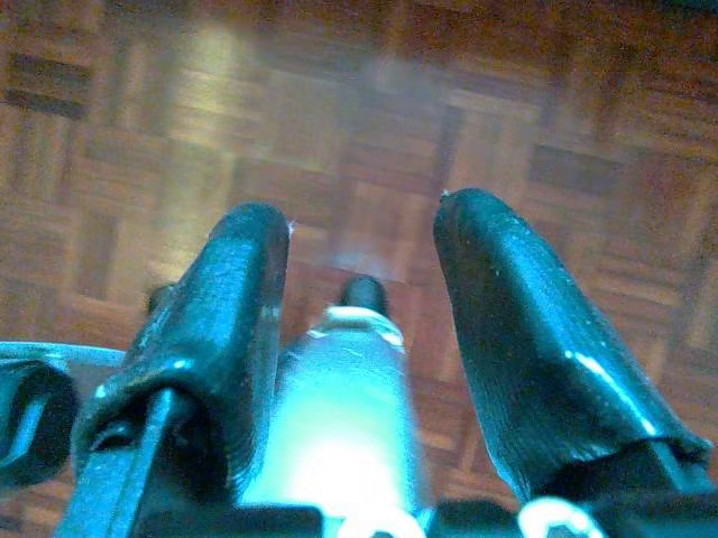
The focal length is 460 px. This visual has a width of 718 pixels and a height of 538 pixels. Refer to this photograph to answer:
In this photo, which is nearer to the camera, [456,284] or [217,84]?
[456,284]

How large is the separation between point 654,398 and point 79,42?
813 mm

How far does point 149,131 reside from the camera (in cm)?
66.1

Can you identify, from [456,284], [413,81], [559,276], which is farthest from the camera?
[413,81]

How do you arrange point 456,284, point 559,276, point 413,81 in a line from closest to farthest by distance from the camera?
point 559,276, point 456,284, point 413,81

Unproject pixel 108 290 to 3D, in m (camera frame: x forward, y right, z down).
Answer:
(0.687, -0.376, 0.043)

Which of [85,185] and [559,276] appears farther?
[85,185]

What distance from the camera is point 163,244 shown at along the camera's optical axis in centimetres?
67.6

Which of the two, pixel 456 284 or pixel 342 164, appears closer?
pixel 456 284

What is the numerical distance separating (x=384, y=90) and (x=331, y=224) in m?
0.206

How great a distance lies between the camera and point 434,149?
2.120 feet

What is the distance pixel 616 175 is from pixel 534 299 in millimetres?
691

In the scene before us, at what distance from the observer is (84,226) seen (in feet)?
2.226

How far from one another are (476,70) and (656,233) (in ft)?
1.158

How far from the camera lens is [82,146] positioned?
0.667m

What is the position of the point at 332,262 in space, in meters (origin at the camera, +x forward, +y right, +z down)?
(0.671, -0.032, 0.000)

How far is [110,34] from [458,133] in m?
0.522

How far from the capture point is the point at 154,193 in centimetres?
66.9

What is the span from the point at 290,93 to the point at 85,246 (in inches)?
15.14

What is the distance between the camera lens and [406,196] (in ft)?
2.149

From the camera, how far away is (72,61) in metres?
0.657

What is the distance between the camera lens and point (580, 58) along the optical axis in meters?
0.625

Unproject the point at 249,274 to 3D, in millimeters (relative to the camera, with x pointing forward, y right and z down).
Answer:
(65, -15, 2)
